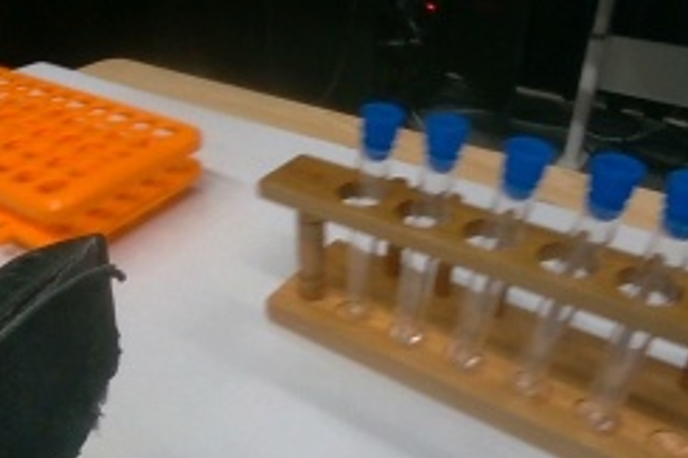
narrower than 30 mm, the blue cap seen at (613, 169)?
Yes.
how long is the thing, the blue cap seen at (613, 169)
The longest visible dimension of the blue cap seen at (613, 169) is 23 mm.
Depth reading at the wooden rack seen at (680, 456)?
The camera is separated from the wooden rack seen at (680, 456) by 239 mm.
